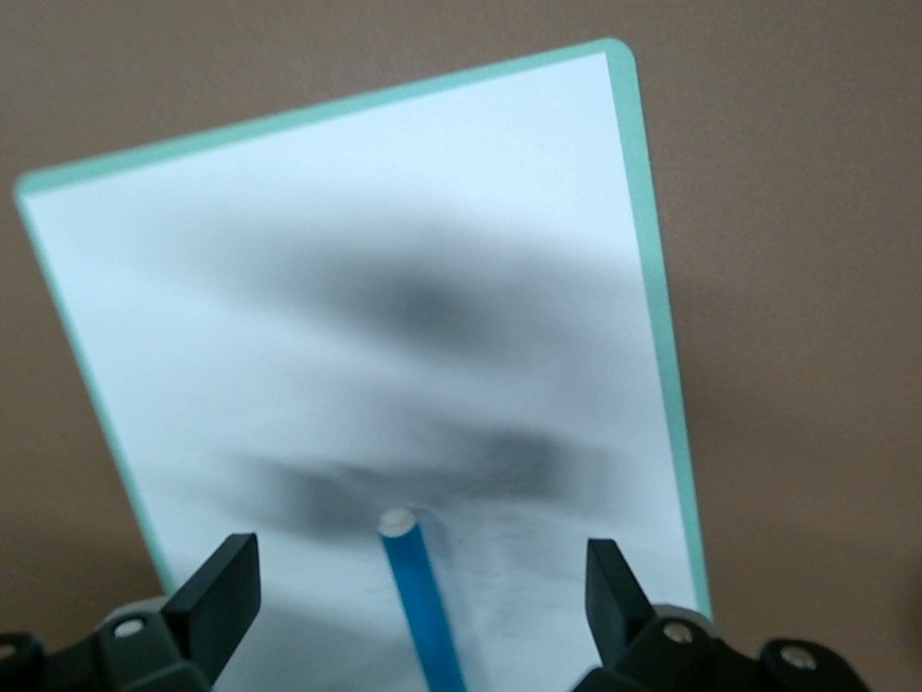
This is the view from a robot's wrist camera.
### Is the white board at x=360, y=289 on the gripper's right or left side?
Left

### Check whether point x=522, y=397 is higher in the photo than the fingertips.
Yes

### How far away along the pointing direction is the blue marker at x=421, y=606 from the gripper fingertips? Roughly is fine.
5 cm

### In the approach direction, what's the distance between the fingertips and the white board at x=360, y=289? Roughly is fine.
5 cm

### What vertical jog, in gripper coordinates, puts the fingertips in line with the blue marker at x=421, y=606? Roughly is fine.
Down: 5 cm

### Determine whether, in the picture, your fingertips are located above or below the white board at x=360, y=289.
Below

